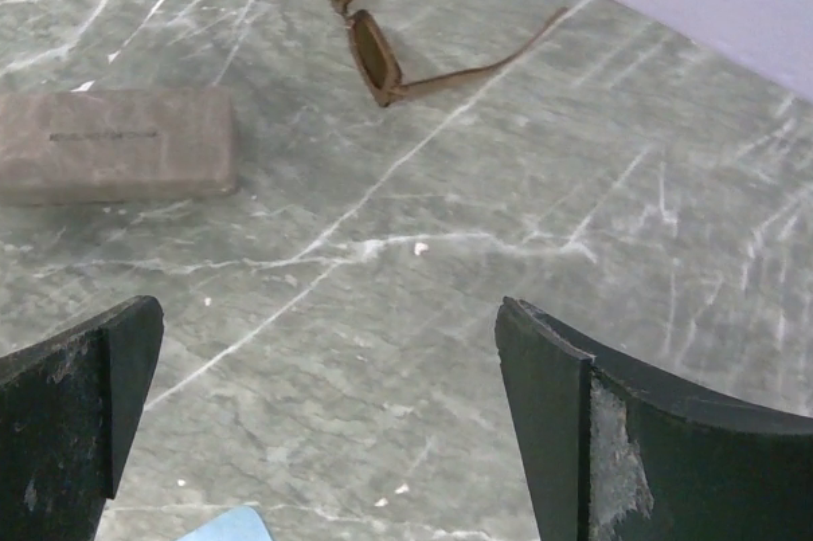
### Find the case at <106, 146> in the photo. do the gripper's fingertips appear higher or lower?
In the photo, the gripper's fingertips appear lower than the case at <106, 146>.

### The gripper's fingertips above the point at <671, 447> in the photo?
Yes.

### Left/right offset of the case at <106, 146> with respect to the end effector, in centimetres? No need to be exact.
For the fingers to line up with the case at <106, 146>, the hand should shift 15 cm to the left.

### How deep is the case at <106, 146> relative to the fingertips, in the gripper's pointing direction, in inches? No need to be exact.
Projected onto the approach axis, the distance from the fingertips to the case at <106, 146> comes to 8 in.

